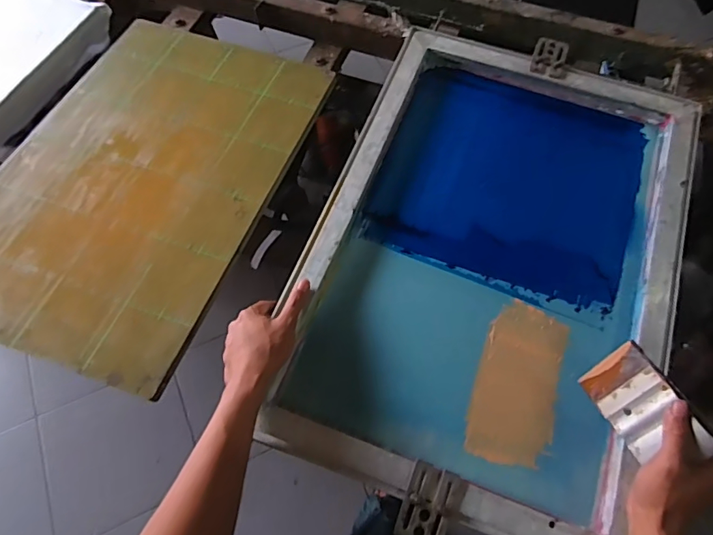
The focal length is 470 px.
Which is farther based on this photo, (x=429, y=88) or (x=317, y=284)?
(x=429, y=88)

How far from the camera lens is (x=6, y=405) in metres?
1.709

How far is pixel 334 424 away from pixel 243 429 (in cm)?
12.0

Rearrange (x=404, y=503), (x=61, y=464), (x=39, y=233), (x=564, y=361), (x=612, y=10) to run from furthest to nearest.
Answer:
(x=61, y=464)
(x=612, y=10)
(x=39, y=233)
(x=564, y=361)
(x=404, y=503)

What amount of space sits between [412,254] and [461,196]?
128 mm

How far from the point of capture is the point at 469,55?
748 mm

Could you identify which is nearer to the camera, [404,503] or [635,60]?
[404,503]

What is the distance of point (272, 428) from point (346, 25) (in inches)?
27.56

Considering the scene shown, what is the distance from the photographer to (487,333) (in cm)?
59.7

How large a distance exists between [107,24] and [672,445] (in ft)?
3.895

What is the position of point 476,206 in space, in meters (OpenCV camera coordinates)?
(0.183, -0.093, 0.685)

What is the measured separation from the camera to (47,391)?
164.0 cm

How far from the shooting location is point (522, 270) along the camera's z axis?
25.21 inches

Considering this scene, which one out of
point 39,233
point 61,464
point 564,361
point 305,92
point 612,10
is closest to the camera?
point 564,361

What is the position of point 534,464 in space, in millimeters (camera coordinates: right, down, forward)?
(211, 232, 538)

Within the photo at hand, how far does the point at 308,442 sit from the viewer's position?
549mm

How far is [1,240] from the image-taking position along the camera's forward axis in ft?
2.315

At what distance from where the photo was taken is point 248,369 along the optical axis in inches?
21.05

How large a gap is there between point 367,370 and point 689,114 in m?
0.637

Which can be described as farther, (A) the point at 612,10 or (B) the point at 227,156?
(A) the point at 612,10

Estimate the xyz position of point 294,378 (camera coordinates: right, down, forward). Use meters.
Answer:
(-0.075, 0.139, 0.597)

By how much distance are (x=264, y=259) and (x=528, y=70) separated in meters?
1.010

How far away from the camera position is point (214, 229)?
693mm
